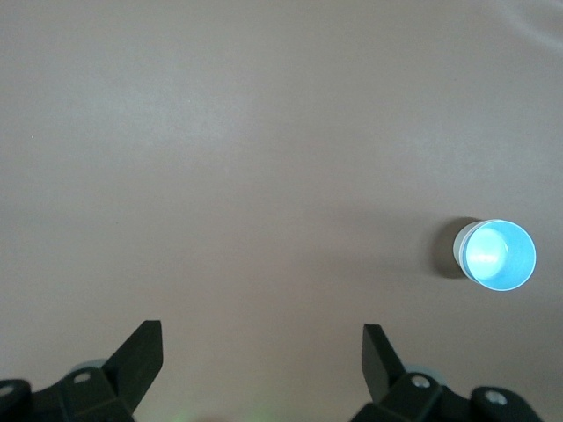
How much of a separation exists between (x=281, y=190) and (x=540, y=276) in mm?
528

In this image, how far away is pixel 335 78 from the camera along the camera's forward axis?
1.945 ft

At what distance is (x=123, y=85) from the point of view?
590mm

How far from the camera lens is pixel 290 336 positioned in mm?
663

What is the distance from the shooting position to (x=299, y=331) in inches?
26.04

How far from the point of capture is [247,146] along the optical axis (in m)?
0.609

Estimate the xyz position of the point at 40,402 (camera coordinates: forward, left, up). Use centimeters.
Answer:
(10.1, 7.3, -5.6)

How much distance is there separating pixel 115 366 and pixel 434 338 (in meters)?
0.682

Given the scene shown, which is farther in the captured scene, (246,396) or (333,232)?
(246,396)

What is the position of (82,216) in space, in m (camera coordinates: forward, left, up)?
(0.624, 0.372, -0.004)

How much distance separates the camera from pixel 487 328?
0.666m

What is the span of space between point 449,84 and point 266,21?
0.336 meters

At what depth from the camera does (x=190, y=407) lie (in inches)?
26.97

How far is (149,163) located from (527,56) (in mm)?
691

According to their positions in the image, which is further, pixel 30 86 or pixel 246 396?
pixel 246 396

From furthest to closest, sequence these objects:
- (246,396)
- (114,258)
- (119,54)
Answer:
(246,396), (114,258), (119,54)

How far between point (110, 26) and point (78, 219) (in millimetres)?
343

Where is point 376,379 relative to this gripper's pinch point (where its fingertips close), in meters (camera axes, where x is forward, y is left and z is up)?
(-0.035, -0.045, -0.001)

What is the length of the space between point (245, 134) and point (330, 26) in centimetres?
23.4

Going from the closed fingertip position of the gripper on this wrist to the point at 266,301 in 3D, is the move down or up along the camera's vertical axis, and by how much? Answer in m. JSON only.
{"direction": "down", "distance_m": 0.103}

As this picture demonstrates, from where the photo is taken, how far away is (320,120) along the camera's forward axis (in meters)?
0.604

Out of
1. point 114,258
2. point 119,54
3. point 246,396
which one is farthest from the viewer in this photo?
point 246,396

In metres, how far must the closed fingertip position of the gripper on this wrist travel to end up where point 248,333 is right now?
0.529

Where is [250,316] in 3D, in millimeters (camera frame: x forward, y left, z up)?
(656, 65, -195)

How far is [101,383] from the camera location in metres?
0.102

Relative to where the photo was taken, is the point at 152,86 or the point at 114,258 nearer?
the point at 152,86

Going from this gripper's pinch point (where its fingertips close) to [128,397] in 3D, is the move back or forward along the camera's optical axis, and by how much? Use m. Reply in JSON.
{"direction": "back", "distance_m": 0.043}
